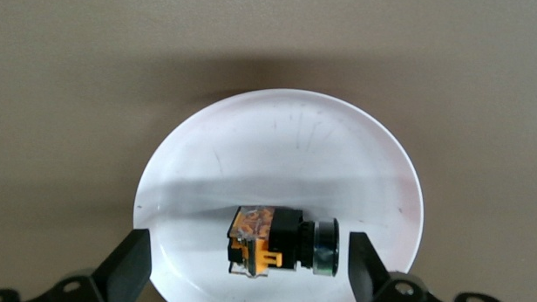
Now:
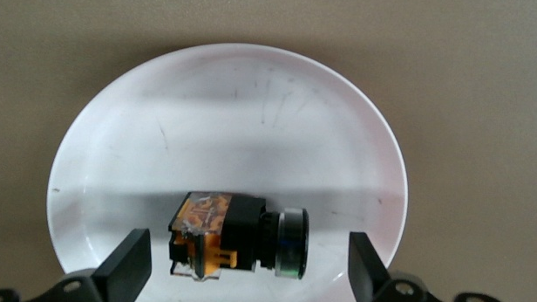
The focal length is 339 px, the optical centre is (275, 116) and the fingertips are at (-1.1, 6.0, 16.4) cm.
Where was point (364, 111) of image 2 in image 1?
[382, 136]
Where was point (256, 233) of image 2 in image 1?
[296, 239]
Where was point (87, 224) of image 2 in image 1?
[161, 234]
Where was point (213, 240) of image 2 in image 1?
[262, 244]
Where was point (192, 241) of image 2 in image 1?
[245, 245]
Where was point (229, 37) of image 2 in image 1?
[268, 85]
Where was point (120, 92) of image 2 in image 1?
[185, 130]
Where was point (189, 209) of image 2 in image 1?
[241, 220]
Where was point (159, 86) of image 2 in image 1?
[214, 123]
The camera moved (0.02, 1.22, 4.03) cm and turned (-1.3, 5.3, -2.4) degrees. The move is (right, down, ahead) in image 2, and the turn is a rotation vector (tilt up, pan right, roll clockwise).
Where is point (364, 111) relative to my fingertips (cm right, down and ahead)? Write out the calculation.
In image 1: (382, 136)
Lens distortion: small
With the camera's turn undone = (382, 136) rotated by (1.3, -5.3, 2.4) degrees = (348, 132)
Shift in y = 132 − 111 = 21 px
Pixels from centre = 132 − 116 = 16 px
Depth = (focal length × move down − pixels from centre × move ahead) ÷ shift = (339 × 1.22 − 16 × 4.03) ÷ 21 = (413.58 − 64.48) ÷ 21 = 349.1 ÷ 21 = 16.6 cm
Right of the camera = (x − centre x) × depth ÷ focal length = (364 − 275) × 16.6 ÷ 339 = 4.4 cm
Down from the camera = (y − centre y) × depth ÷ focal length = (111 − 116) × 16.6 ÷ 339 = -0.2 cm
From the fingertips = (right, down, depth) − fingertips = (4.4, -0.2, 16.6) − (-1.1, 6.0, 16.4) = (5.5, -6.2, 0.2) cm
Between the fingers? no
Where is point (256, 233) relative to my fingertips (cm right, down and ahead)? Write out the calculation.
In image 1: (296, 239)
Lens distortion: small
With the camera's turn undone = (296, 239) rotated by (1.3, -5.3, 2.4) degrees = (260, 230)
Shift in x = 260 − 256 = 4 px, too small to triangulate
Depth ≈ 16.1 cm
Right of the camera = (x − centre x) × depth ÷ focal length = (256 − 275) × 16.1 ÷ 339 = -0.9 cm
Down from the camera = (y − centre y) × depth ÷ focal length = (233 − 116) × 16.1 ÷ 339 = 5.6 cm
From the fingertips = (right, down, depth) − fingertips = (-0.9, 5.6, 16.1) − (-1.1, 6.0, 16.4) = (0.2, -0.4, -0.3) cm
Between the fingers? yes
